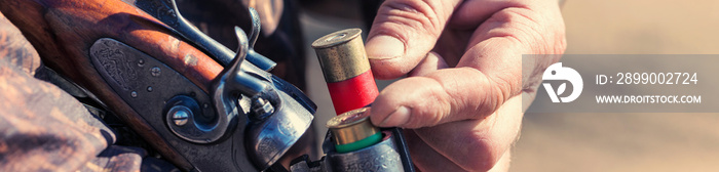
[request] Along the viewing direction, how far away is the second shotgun shell seen at column 346, row 70? Round it.
[reply] The second shotgun shell seen at column 346, row 70 has a depth from the camera of 42 centimeters.
[request] Is pixel column 339, row 76 less than 32 centimeters from the camera? True or false?
[reply] False.
[request] Range to pixel column 33, row 8? Round it.
[reply] The camera's distance to pixel column 33, row 8 comes out to 39 centimeters.
[request] please estimate depth for pixel column 233, row 114
Round it.
[reply] From the lens, pixel column 233, row 114 is about 40 centimeters away.
